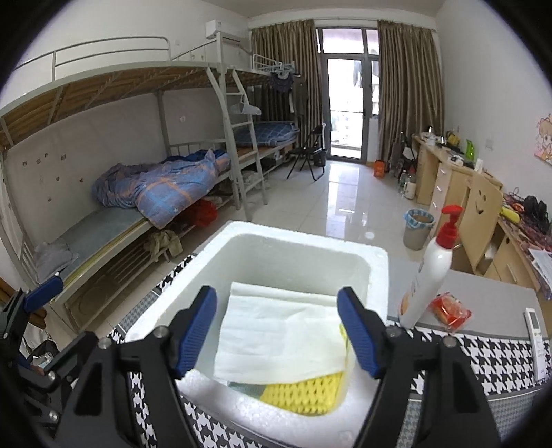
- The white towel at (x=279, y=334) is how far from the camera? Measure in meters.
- About 0.183 m.
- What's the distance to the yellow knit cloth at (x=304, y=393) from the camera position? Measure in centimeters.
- Roughly 12.2 cm from the viewpoint.
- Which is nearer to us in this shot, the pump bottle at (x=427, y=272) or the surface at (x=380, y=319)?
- The surface at (x=380, y=319) is nearer the lens.
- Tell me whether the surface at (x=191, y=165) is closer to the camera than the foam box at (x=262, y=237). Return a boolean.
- false
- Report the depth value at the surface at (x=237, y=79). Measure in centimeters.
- Depth: 159.2 cm.
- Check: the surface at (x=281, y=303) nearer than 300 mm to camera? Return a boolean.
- true
